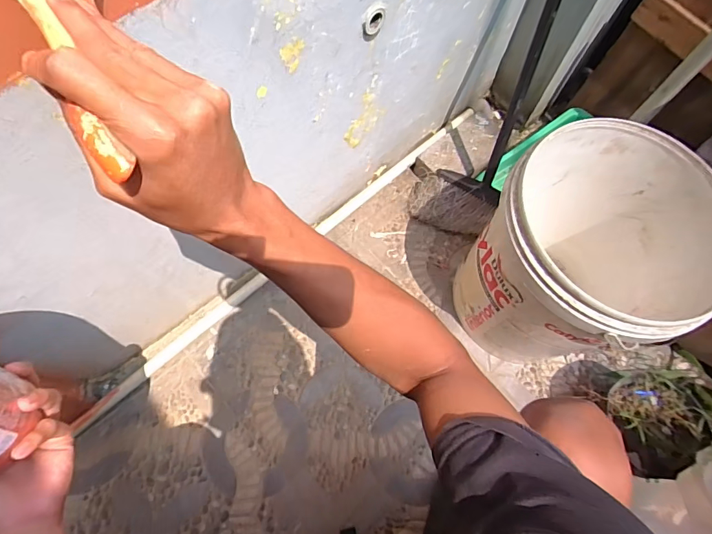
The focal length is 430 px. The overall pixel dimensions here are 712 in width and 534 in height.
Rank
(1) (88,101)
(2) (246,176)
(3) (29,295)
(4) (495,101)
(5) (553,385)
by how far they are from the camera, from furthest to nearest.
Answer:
(4) (495,101) → (5) (553,385) → (3) (29,295) → (2) (246,176) → (1) (88,101)

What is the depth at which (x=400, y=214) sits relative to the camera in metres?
0.93

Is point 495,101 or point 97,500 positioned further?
point 495,101

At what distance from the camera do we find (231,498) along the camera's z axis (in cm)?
70.9

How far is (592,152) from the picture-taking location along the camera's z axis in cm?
66.4

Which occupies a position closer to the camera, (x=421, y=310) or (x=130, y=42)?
(x=130, y=42)

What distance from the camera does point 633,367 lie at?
2.641 ft

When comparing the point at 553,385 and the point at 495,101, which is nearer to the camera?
the point at 553,385

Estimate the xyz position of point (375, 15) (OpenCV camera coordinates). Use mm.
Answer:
(24, -307, 526)

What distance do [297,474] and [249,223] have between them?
0.58m

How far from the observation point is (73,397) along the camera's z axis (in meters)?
0.68

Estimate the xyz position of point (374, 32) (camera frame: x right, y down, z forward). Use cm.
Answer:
(2.4, -30.1, 55.2)

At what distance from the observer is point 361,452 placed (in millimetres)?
746

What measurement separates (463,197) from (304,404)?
1.667 ft

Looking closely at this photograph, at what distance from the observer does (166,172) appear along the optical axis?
22.4 centimetres

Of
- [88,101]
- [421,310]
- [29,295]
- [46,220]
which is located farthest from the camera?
[29,295]

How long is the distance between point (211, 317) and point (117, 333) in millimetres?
166

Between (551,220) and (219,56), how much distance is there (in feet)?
2.05

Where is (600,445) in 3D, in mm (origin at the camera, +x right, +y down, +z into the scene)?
(210, 153, 363)

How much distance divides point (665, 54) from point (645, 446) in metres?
0.71

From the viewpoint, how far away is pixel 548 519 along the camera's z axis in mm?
234

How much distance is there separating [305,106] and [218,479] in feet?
1.98

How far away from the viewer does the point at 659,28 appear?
798mm
